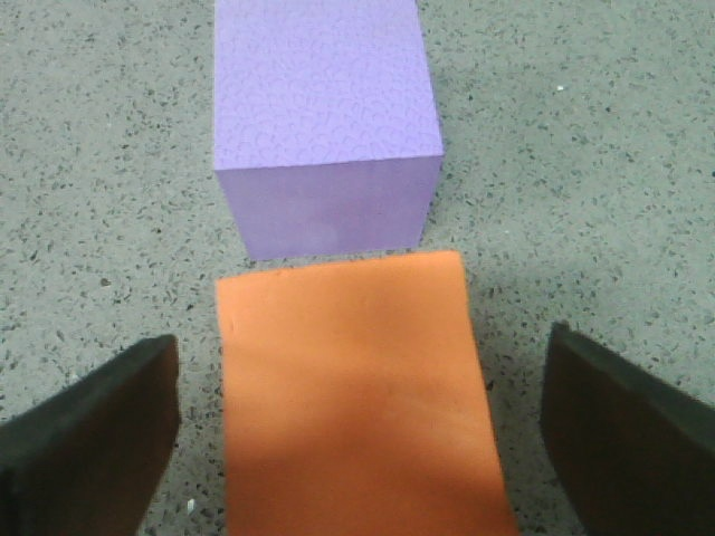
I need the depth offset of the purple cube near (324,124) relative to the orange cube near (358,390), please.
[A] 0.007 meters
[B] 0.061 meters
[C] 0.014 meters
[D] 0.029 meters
D
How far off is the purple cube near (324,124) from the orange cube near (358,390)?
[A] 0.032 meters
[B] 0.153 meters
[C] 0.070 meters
C
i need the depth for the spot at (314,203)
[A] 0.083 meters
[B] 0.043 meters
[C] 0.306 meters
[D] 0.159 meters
D
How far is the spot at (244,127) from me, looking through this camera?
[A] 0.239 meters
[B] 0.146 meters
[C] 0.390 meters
B
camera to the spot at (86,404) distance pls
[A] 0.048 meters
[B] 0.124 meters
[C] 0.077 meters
C
